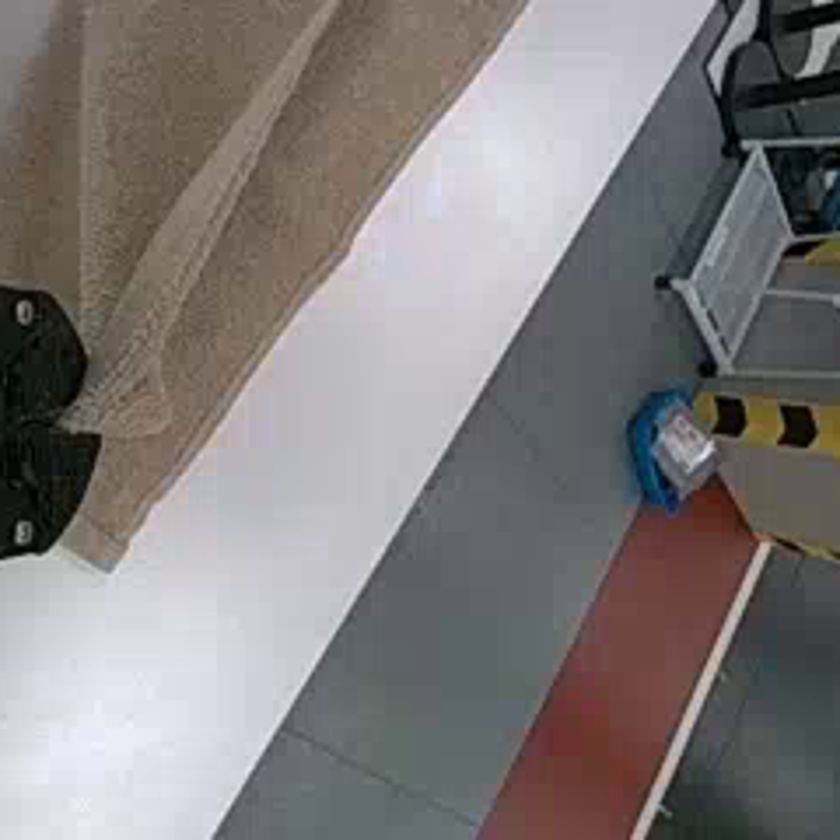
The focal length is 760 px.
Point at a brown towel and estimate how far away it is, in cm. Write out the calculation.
Position in the image: (246, 78)
Endpoints: (27, 77), (312, 286)
Size in the image = sqrt((312 - 27)^2 + (286 - 77)^2) = 353 px
Real size ≈ 15.4 cm
Distance = focal length * real size / size in the image = 760 * 15.4 / 353 = 33.2 cm
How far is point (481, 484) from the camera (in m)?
1.74
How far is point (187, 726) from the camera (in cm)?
39.2
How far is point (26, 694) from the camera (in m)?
0.34
